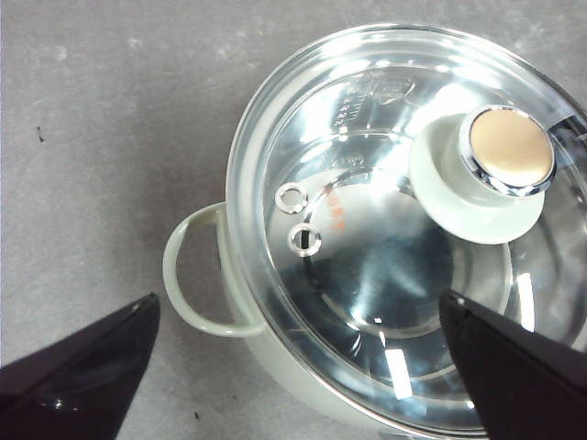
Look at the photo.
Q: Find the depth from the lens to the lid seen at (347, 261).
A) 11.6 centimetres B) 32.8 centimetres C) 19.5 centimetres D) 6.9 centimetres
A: B
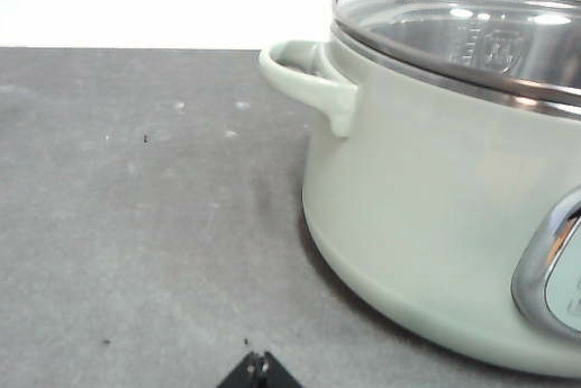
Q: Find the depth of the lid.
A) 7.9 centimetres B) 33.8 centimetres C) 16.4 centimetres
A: B
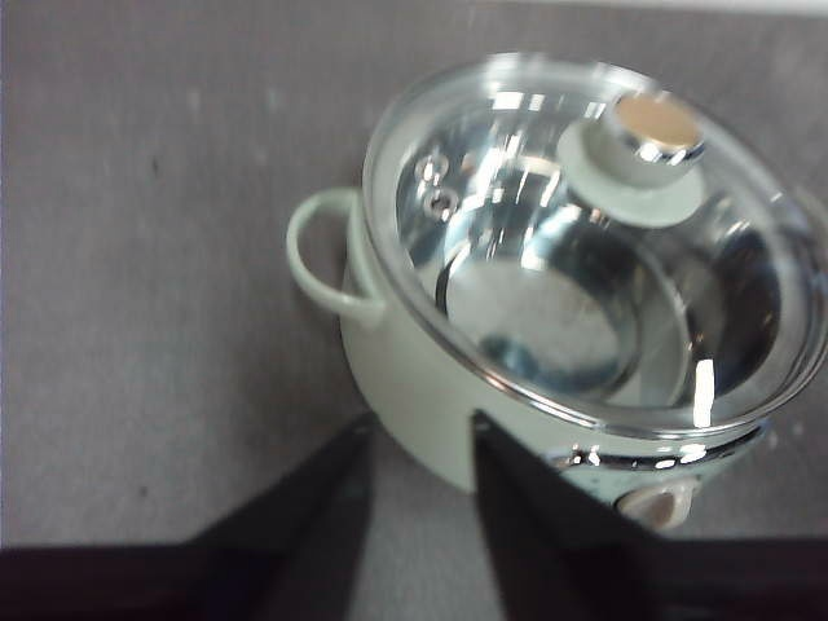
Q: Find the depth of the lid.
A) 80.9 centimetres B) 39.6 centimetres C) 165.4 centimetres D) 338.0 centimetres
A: B
